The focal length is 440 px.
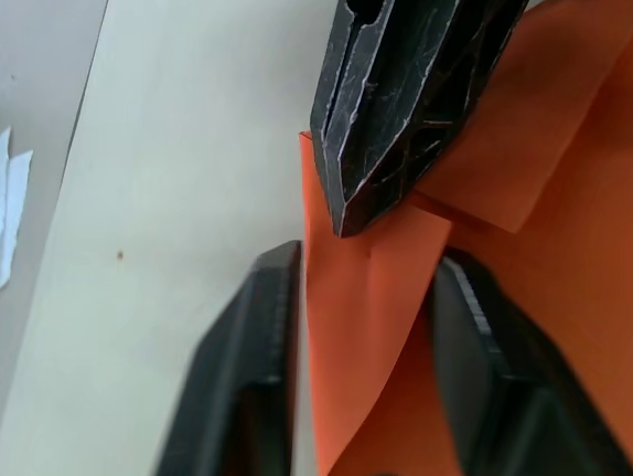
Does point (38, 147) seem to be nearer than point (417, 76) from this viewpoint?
No

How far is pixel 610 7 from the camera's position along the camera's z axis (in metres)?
0.09

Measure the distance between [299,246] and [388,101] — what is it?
0.04 meters

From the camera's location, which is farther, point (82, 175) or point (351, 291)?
point (82, 175)

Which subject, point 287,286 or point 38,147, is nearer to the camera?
point 287,286

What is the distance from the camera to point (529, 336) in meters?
0.07

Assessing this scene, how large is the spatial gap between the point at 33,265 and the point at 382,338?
16.7 centimetres

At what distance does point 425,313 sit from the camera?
0.09m

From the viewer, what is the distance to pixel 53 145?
19.9 centimetres

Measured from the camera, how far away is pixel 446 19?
6.8 cm

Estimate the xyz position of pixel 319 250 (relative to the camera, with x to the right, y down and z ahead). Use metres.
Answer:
(0.001, 0.003, 0.109)

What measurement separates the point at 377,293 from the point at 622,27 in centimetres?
7.4

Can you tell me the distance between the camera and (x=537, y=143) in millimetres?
87

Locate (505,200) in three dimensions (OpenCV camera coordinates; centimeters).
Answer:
(3.9, -0.8, 8.9)

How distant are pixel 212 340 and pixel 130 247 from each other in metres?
0.11

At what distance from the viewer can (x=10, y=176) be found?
0.21 m

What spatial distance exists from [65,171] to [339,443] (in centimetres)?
17.1

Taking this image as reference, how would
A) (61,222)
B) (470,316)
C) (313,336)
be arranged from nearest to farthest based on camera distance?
(470,316), (313,336), (61,222)

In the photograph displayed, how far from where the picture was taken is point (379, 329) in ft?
0.31

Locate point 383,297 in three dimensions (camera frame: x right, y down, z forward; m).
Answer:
(0.015, 0.013, 0.097)

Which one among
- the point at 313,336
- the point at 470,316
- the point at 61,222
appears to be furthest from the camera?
the point at 61,222

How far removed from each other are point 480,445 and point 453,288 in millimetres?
25

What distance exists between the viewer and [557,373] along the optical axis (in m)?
0.06
